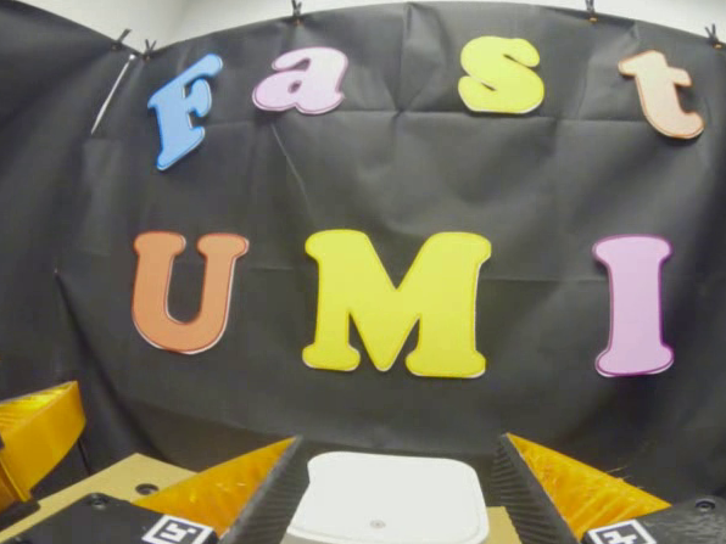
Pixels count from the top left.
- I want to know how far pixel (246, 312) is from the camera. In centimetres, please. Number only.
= 76.3
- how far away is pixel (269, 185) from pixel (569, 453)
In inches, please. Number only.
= 32.8
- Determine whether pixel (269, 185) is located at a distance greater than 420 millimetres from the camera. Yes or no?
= yes
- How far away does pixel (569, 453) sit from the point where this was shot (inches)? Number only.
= 22.9
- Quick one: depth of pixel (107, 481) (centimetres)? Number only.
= 62.0
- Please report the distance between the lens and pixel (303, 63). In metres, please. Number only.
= 0.858
